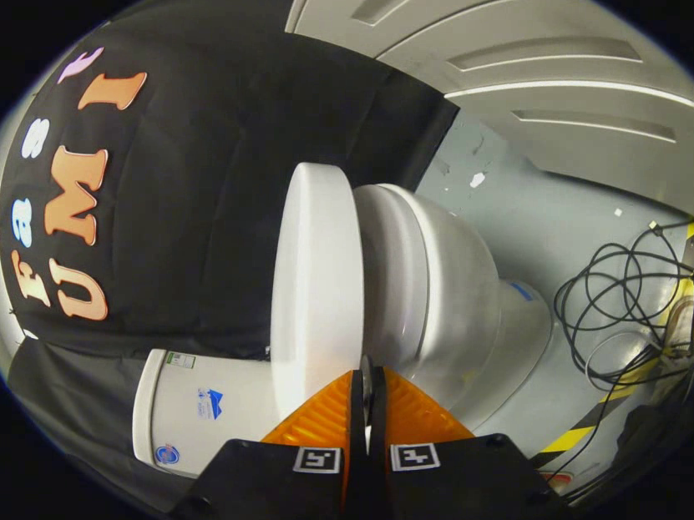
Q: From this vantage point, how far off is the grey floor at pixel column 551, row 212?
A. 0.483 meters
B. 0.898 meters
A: A. 0.483 meters
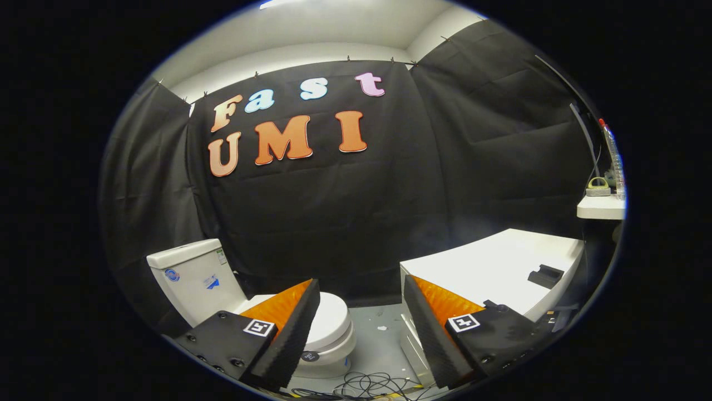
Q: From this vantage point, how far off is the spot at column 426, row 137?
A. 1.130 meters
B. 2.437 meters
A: A. 1.130 meters
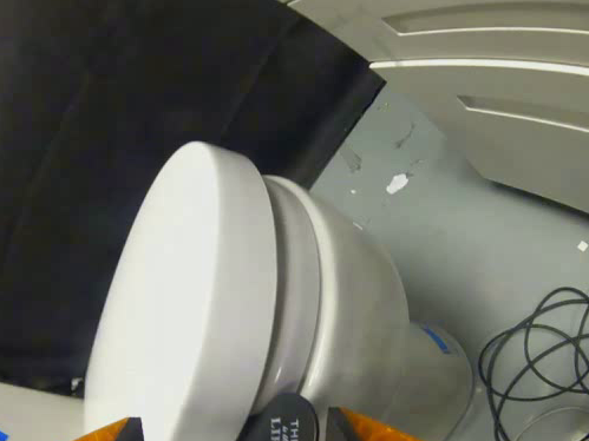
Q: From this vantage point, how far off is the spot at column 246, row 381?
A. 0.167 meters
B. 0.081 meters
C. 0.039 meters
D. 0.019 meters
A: A. 0.167 meters
